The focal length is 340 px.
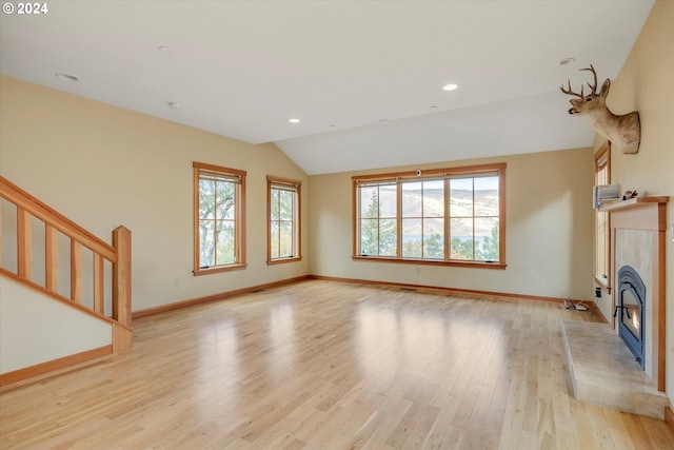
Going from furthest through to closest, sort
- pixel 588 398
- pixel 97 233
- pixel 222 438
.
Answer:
pixel 97 233 → pixel 588 398 → pixel 222 438

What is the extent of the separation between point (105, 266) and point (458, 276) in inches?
214

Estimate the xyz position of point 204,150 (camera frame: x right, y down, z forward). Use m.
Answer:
(-2.15, -1.22, 5.50)

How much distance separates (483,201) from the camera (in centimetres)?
598

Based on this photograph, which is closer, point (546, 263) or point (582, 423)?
point (582, 423)

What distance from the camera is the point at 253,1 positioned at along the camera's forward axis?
226 cm

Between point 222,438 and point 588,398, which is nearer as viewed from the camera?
point 222,438

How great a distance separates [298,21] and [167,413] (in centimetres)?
289

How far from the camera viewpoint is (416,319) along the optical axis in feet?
14.8

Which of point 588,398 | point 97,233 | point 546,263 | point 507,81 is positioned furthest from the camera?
point 546,263

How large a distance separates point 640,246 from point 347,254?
5249mm

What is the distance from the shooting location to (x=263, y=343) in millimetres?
3631

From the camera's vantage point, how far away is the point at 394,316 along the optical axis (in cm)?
467

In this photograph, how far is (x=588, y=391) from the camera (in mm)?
2396

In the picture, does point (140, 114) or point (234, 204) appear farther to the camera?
point (234, 204)

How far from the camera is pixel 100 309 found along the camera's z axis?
3.32 metres

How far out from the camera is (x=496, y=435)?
2029mm

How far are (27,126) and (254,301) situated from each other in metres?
3.57

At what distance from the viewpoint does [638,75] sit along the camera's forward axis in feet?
8.91

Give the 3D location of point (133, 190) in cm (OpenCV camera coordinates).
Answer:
(-276, -47, 458)

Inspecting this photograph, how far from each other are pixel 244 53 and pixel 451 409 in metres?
3.24

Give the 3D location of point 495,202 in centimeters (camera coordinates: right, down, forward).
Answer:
(275, -38, 588)

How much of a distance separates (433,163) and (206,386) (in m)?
5.26
